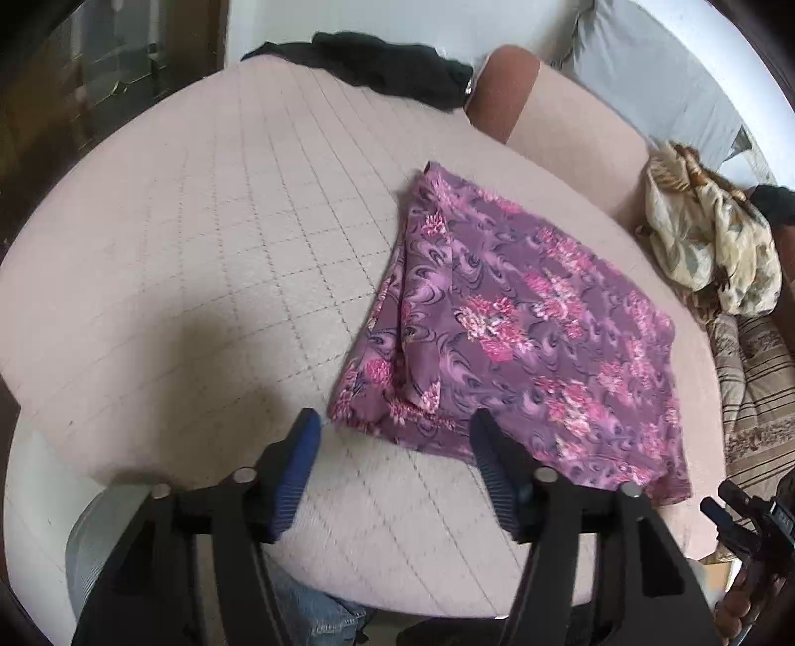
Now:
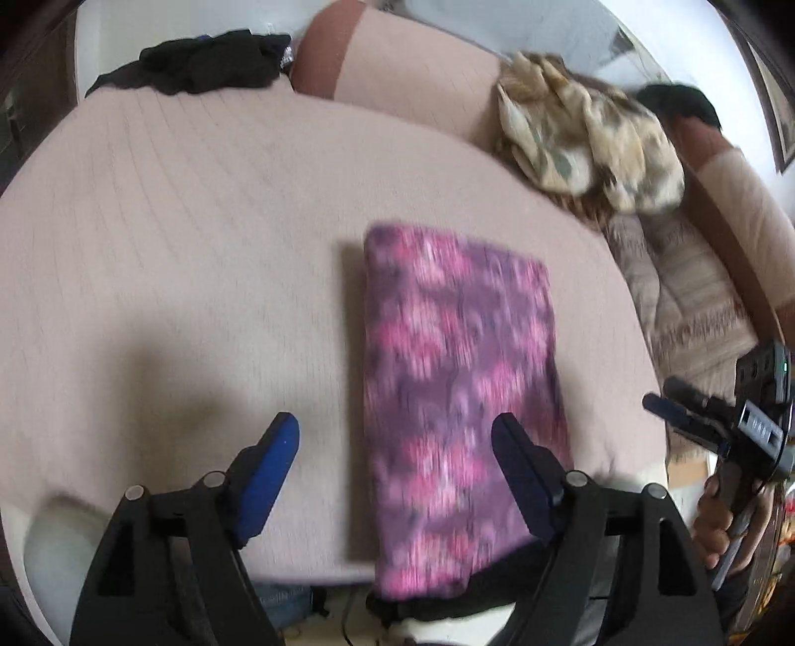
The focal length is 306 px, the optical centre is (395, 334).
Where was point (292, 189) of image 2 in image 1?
hidden
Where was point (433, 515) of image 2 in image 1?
hidden
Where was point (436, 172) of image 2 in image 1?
[597, 241]
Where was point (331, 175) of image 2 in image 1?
[526, 215]
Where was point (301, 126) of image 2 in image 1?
[492, 162]
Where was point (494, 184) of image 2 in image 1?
[636, 264]
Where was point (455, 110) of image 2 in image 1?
[610, 187]
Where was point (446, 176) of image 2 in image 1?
[605, 247]
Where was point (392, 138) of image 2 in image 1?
[563, 198]
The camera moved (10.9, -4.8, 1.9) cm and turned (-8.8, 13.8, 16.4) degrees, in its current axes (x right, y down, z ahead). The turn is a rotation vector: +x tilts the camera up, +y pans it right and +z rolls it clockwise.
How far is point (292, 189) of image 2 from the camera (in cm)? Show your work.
Same point in image 1: hidden, so can't triangulate
Depth by eye ≈ 30.4 cm
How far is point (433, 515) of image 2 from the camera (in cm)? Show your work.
Same point in image 1: hidden, so can't triangulate
Depth by eye ≈ 18.7 cm
